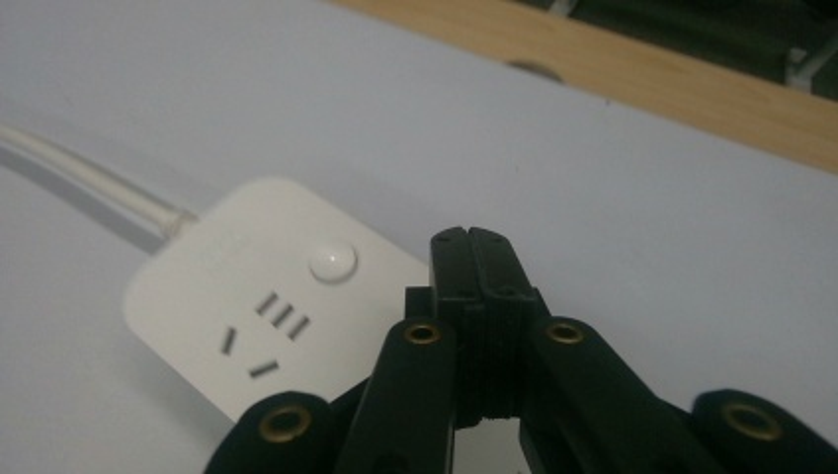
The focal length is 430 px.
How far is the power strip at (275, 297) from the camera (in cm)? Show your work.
Actual span ≈ 6.6 cm
Opposite edges: (196, 388), (347, 216)
Apparent span = sqrt((347 - 196)^2 + (388 - 216)^2) = 229 px
Distance = focal length * actual span / apparent span = 430 * 6.6 / 229 = 12.4 cm
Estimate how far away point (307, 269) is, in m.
0.133
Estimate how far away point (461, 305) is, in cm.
7.7
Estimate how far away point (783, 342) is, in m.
0.165
